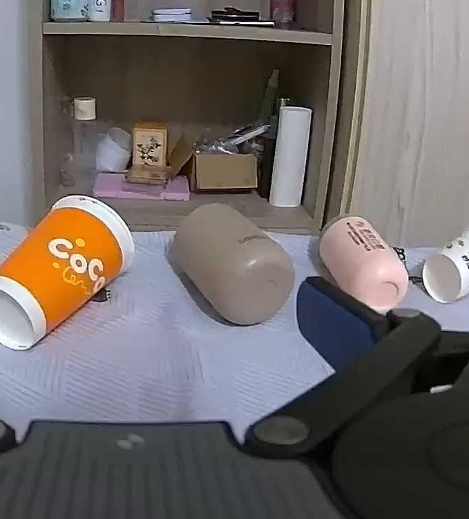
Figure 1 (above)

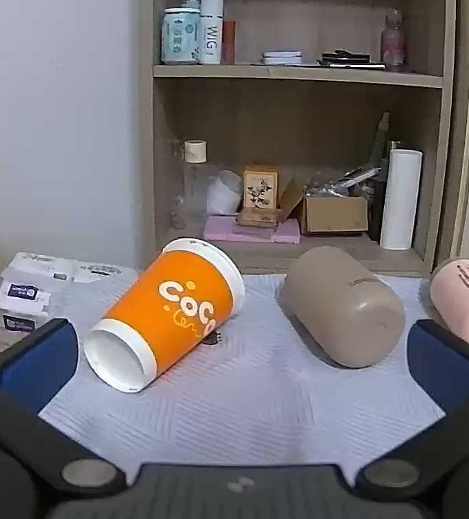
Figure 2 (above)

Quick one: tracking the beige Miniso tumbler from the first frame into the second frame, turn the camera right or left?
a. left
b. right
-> b.
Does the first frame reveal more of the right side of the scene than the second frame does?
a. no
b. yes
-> b.
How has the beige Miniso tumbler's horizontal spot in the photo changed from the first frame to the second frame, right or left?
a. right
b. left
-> a.
